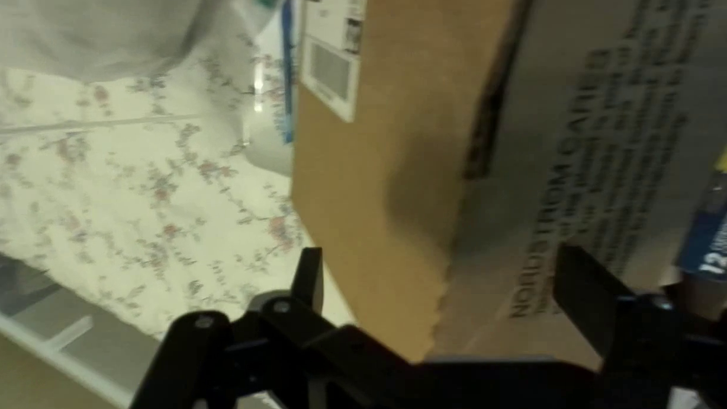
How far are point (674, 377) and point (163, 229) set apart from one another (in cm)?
59.7

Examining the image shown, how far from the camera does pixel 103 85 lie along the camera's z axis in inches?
21.31

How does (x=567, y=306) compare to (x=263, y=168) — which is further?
(x=263, y=168)

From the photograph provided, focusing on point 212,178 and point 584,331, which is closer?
point 584,331

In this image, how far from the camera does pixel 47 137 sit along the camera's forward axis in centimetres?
62.2

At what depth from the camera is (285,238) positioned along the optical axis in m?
0.50

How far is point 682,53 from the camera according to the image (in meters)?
0.14

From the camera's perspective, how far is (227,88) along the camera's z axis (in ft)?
1.52

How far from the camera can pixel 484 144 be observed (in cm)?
13.8

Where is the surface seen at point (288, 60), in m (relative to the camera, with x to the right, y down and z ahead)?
(-0.073, -0.139, 0.420)

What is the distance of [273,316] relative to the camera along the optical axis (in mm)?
111

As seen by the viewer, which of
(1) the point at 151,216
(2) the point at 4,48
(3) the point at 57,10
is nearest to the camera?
(3) the point at 57,10

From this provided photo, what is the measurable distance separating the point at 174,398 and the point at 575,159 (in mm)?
139

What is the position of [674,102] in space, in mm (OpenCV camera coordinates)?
(107, -35, 151)

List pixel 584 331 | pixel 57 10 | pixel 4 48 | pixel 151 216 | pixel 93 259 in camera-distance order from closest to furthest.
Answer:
pixel 584 331 < pixel 57 10 < pixel 4 48 < pixel 151 216 < pixel 93 259

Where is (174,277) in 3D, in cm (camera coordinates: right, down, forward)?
(-26.5, 10.2, 60.6)

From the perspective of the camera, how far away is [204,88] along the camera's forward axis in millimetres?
476

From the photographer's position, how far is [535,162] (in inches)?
5.76

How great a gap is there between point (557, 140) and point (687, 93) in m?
0.05

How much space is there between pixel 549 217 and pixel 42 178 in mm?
753

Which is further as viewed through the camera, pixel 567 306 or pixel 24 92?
pixel 24 92

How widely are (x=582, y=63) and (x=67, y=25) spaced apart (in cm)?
38.3
